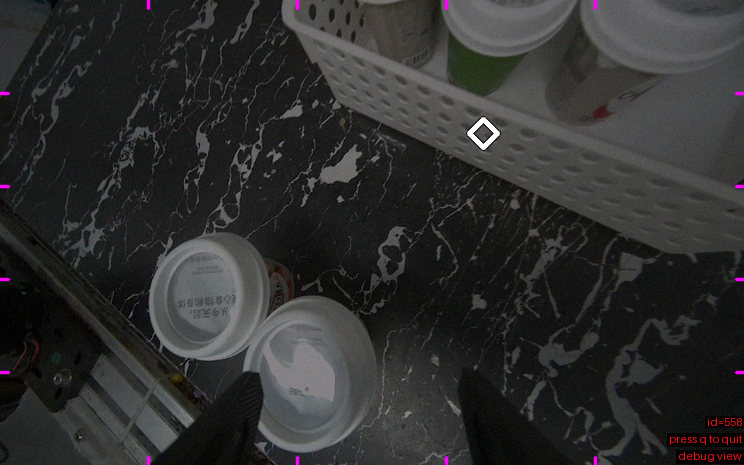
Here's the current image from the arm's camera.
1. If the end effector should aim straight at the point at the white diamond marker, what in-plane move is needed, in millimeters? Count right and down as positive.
[+70, -70]
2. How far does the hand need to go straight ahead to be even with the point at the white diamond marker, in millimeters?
98
